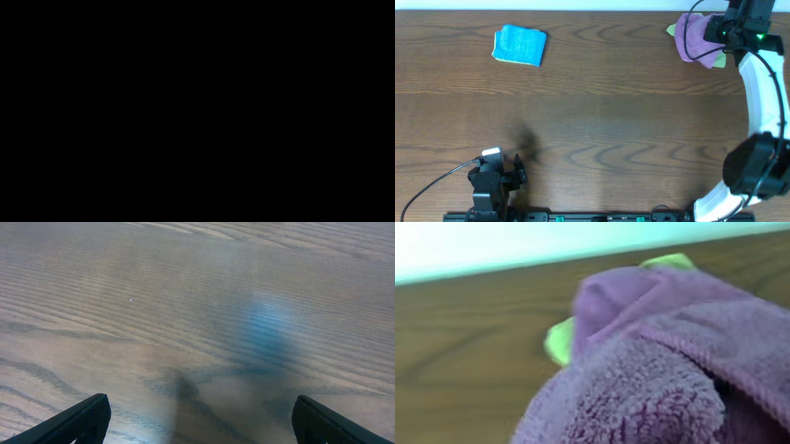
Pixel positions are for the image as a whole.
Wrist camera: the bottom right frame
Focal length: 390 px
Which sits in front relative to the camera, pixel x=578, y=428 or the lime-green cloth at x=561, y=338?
pixel x=578, y=428

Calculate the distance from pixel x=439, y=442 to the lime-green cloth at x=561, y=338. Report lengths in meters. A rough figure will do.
0.14 metres

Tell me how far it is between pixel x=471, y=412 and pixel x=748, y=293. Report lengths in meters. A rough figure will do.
0.27 metres

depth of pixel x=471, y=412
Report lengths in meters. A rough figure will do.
0.35 metres

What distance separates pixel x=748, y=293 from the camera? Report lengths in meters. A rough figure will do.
0.36 metres

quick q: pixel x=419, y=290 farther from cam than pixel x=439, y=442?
yes

